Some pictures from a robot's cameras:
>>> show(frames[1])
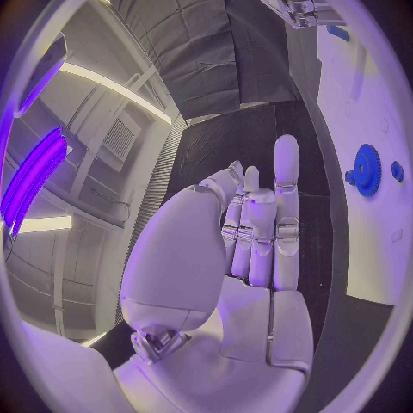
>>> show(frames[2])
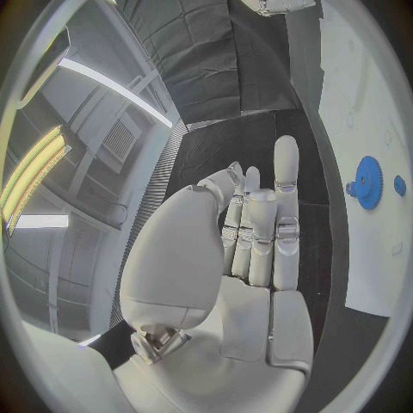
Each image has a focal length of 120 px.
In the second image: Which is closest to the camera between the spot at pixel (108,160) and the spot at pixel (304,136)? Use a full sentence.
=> Checking the spot at pixel (108,160) against the spot at pixel (304,136), the one with less depth is the spot at pixel (304,136).
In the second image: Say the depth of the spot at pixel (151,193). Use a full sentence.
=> The distance from the camera to the spot at pixel (151,193) is 54.4 inches.
